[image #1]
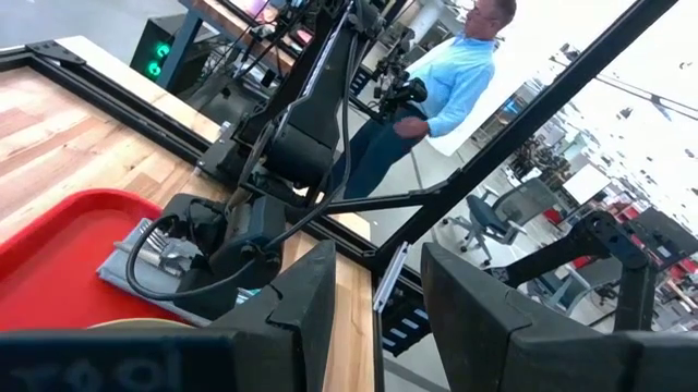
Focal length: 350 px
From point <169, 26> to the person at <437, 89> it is 1.48 meters.
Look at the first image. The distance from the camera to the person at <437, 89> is 1.72 meters.
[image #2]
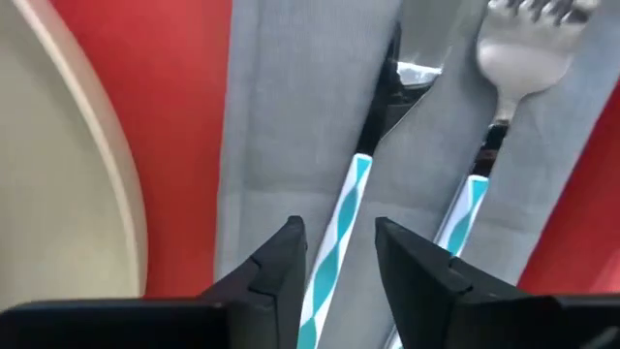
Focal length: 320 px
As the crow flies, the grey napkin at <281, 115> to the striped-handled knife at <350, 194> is 0.04 meters.
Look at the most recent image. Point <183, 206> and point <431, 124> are 0.10 meters apart.
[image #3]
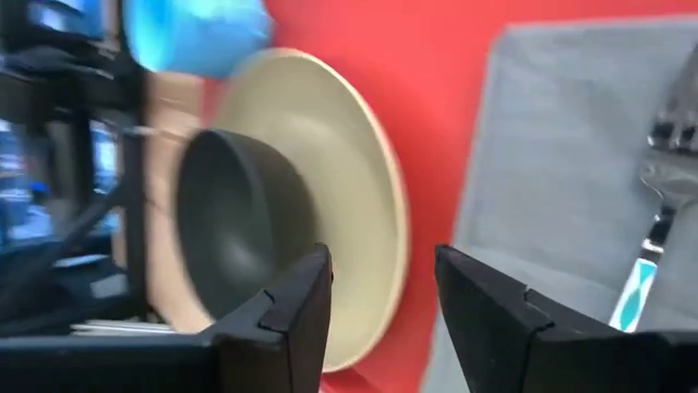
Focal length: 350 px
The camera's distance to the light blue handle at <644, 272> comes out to 0.15 meters.
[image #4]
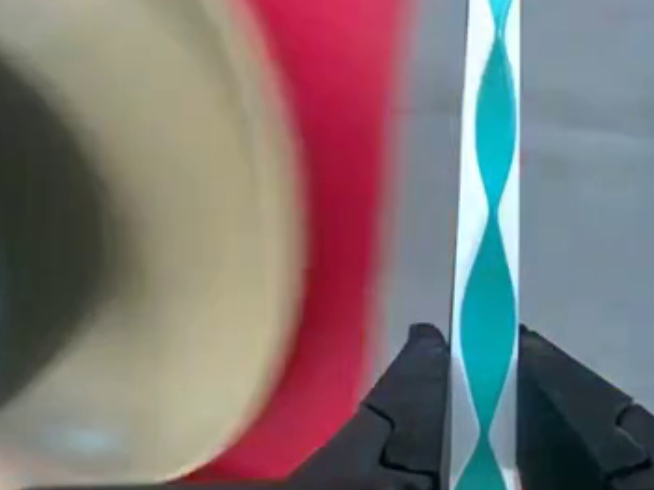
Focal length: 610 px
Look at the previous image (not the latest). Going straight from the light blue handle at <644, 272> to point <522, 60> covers 0.11 meters.
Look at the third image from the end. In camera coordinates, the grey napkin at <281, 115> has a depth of 0.11 meters.
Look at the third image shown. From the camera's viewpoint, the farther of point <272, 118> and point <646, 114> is point <272, 118>.
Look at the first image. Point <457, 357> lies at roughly 0.08 meters from the camera.
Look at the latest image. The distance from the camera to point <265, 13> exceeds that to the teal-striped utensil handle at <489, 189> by 0.13 meters.
